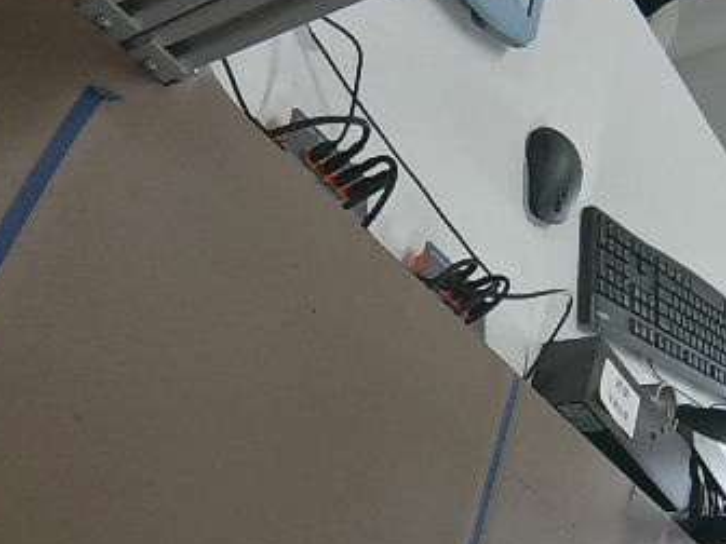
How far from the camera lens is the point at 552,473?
0.820 meters

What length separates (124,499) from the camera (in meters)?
0.522

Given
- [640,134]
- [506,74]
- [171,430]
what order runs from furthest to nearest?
[640,134] > [506,74] > [171,430]

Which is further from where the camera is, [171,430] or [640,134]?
[640,134]

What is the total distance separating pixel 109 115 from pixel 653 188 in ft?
2.919

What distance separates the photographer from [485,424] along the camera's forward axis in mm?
760

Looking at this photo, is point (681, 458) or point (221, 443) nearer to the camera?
point (221, 443)

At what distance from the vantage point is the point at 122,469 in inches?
20.65

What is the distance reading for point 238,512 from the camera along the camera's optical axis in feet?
1.882

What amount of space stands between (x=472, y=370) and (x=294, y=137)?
222 mm

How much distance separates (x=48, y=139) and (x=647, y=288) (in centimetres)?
83.6

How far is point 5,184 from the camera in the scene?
1.656 feet

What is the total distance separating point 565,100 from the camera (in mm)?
1136

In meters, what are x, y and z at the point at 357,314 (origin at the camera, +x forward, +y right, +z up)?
(0.672, -0.003, -0.028)

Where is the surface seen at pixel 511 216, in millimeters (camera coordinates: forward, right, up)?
(1009, 149, 56)

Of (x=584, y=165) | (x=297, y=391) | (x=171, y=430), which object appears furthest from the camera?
(x=584, y=165)

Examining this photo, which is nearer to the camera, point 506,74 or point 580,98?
point 506,74

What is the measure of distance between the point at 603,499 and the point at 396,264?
1.081 ft

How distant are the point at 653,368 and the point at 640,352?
0.049 meters

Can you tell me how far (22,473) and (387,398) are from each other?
0.860ft

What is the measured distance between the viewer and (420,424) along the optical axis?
0.704 meters

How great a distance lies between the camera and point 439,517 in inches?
27.62

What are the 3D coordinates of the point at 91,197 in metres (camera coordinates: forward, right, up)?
(0.538, -0.137, 0.038)
